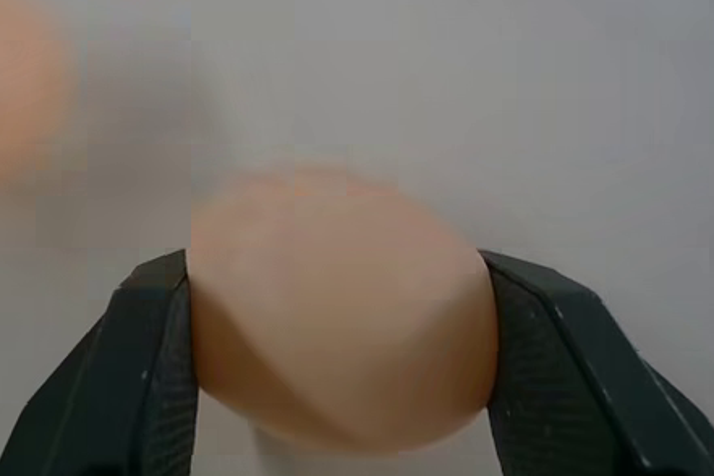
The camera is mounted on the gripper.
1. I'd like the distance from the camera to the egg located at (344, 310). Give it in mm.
Around 79mm
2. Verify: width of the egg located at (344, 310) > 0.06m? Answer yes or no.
No
